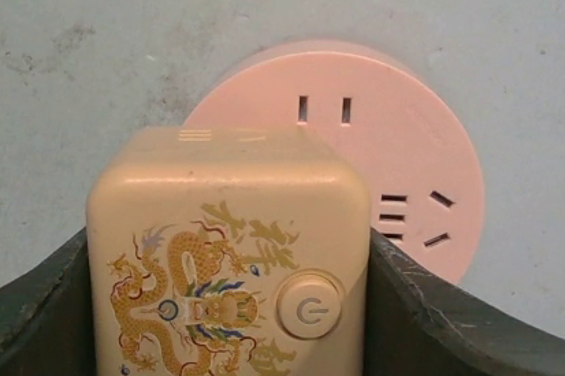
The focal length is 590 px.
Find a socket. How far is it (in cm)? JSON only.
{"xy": [334, 88], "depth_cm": 17.2}
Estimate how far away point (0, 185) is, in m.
0.217
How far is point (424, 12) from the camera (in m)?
0.191
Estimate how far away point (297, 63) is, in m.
0.170
